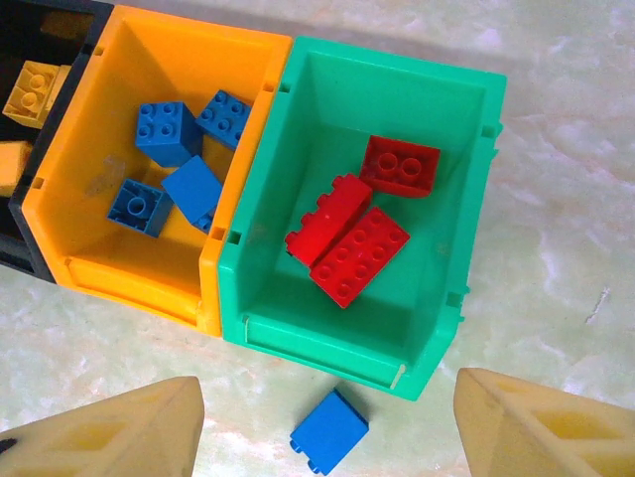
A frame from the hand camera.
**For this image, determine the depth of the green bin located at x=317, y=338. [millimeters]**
~217mm.

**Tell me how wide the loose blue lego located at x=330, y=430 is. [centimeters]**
~4.0cm.

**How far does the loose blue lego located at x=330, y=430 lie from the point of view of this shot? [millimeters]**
~234mm.

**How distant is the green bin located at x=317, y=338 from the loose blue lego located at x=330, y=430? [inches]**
~2.5in.

